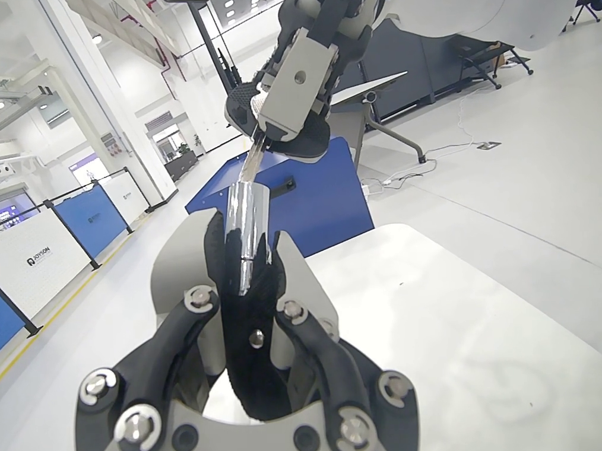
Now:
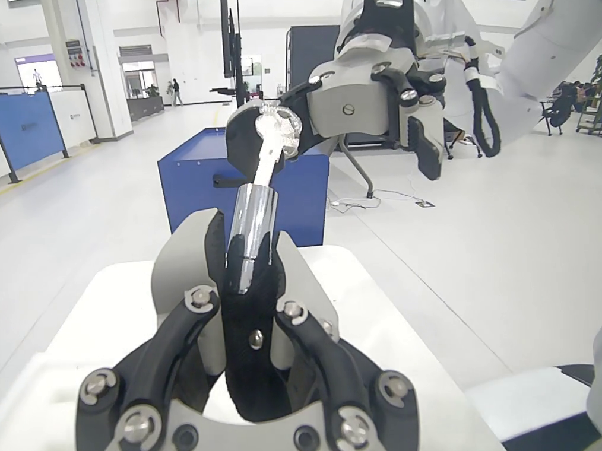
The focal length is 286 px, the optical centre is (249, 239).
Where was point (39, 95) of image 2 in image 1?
[95, 189]
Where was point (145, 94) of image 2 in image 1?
[178, 154]
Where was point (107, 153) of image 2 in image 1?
[162, 216]
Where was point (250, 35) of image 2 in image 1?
[248, 63]
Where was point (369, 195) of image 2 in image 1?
[421, 160]
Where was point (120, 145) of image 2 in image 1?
[170, 205]
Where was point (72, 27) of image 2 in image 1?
[101, 124]
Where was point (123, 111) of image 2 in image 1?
[164, 175]
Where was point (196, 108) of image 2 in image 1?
[225, 147]
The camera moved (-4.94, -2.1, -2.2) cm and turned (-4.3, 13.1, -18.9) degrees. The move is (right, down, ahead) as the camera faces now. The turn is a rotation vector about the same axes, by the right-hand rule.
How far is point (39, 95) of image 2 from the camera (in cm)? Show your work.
Match in image 1: (95, 189)
Lens distortion: too large to triangulate
Depth by eye ≈ 406.9 cm
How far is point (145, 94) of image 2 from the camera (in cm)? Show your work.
Match in image 1: (178, 154)
Lens distortion: small
With the camera's turn undone = (178, 154) rotated by (4.3, -13.1, 18.9) degrees = (141, 91)
Shift in x = 141 - 145 = -4 px, too small to triangulate
Depth by eye ≈ 685.0 cm
